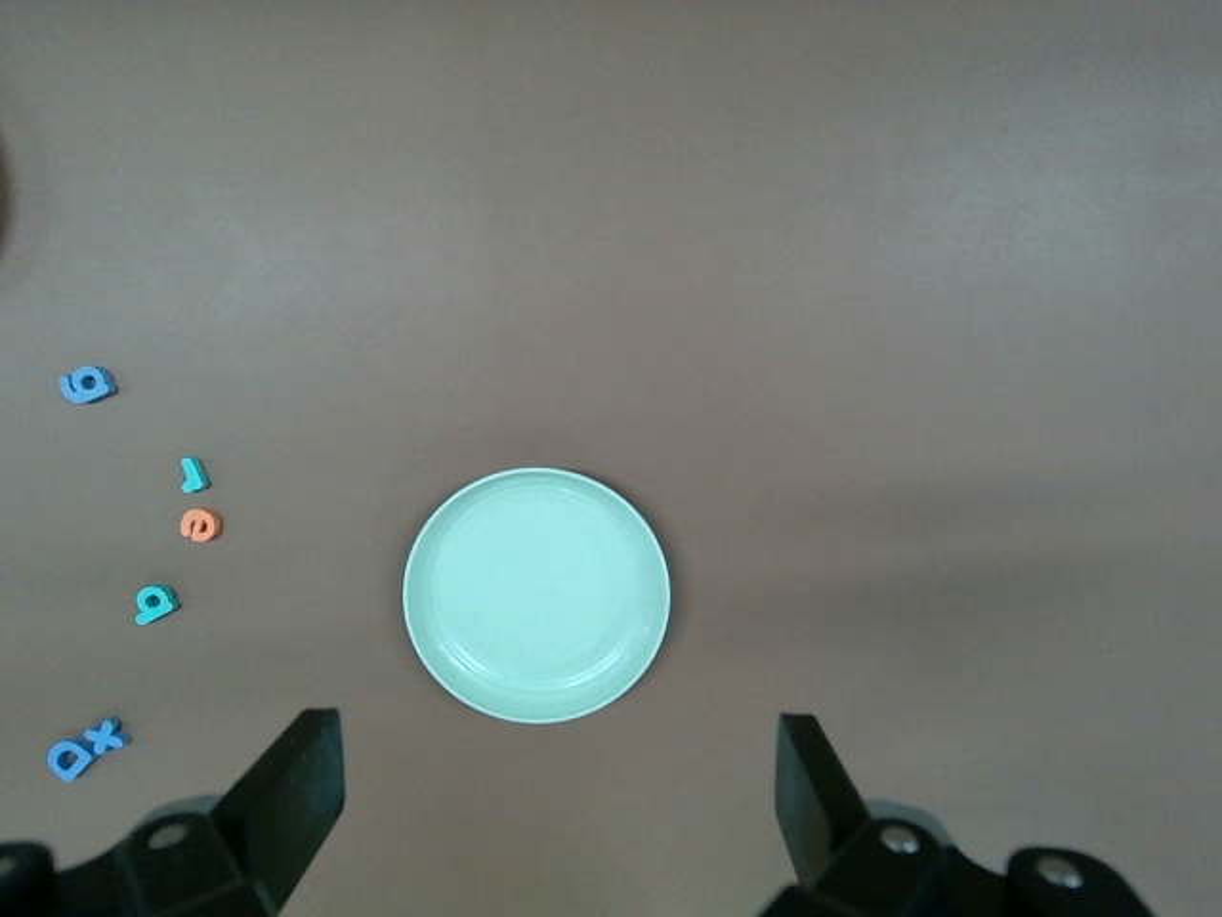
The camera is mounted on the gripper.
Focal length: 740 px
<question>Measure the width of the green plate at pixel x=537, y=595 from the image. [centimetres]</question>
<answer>19.9 cm</answer>
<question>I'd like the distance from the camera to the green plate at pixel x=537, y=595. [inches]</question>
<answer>22.5 in</answer>
